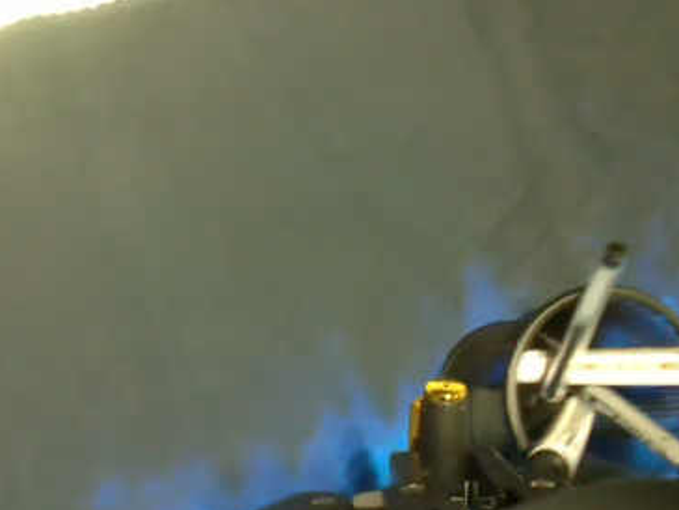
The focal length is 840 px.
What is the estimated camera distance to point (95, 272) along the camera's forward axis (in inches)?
15.77

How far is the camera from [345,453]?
1.341 ft

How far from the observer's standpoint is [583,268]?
452 millimetres

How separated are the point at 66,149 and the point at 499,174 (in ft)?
0.73

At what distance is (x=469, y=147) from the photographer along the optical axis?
17.79 inches

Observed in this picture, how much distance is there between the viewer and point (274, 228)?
42.2cm

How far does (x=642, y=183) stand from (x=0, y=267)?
337 millimetres

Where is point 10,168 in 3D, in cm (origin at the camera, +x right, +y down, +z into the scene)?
(-15.9, -4.2, 40.2)

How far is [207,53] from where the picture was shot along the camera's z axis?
0.43 m

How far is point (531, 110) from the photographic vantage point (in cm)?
46.3

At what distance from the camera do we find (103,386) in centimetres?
39.2

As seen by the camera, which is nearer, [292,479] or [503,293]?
[292,479]

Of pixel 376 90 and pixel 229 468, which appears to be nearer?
pixel 229 468

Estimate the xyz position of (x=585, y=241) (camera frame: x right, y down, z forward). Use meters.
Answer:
(0.131, -0.007, 0.455)

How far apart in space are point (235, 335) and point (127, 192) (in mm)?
88

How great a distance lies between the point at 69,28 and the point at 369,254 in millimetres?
188

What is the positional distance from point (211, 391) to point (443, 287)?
0.425 ft

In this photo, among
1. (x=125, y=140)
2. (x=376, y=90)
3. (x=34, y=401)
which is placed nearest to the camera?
(x=34, y=401)

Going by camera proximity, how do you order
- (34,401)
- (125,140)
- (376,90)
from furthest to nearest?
(376,90) > (125,140) > (34,401)

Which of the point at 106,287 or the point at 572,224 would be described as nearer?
the point at 106,287

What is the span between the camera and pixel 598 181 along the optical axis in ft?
1.52

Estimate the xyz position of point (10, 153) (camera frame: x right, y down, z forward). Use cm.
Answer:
(-15.9, -4.9, 40.3)

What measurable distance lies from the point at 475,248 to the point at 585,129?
0.308ft
